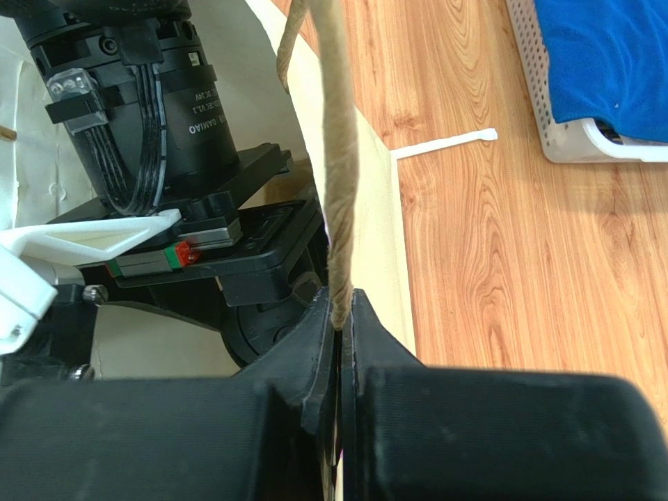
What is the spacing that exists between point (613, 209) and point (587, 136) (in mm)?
165

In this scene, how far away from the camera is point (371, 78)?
49.9 centimetres

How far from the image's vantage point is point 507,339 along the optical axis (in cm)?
46.5

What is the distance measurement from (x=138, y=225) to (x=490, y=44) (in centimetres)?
55.7

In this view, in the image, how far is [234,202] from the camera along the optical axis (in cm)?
14.7

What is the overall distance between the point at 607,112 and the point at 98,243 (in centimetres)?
46.3

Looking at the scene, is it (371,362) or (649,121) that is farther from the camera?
(649,121)

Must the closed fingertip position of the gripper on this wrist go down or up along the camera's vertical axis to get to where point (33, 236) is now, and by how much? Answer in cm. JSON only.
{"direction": "up", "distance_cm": 2.0}

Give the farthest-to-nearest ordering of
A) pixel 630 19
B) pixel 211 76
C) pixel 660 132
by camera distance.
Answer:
pixel 660 132 → pixel 630 19 → pixel 211 76

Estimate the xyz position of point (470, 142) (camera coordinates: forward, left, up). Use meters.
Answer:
(0.513, -0.158, 0.125)

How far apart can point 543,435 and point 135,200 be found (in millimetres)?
148

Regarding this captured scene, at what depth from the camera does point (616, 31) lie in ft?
1.419

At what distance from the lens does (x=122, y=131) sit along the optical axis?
0.150 meters

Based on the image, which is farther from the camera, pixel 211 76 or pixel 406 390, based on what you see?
pixel 211 76

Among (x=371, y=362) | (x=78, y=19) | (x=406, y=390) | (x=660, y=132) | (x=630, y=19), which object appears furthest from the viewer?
(x=660, y=132)

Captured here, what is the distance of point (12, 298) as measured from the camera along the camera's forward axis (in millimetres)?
96

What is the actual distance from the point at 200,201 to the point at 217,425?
0.117 meters

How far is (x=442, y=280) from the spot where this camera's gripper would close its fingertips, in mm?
332

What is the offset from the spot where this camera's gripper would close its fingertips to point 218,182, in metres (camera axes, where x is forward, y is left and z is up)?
(0.005, 0.041, 0.040)

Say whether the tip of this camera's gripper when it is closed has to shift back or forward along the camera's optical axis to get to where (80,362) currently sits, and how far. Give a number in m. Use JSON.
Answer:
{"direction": "back", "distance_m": 0.039}

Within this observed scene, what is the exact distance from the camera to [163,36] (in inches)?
5.87

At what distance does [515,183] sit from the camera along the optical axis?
1.694 ft

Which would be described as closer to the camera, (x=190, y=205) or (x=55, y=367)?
(x=55, y=367)

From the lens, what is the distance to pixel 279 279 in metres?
0.140

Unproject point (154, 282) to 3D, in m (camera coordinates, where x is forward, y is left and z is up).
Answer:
(0.148, 0.059, -0.011)

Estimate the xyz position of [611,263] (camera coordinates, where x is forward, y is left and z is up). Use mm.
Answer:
(525, -329, -15)

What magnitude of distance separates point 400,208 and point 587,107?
0.199m
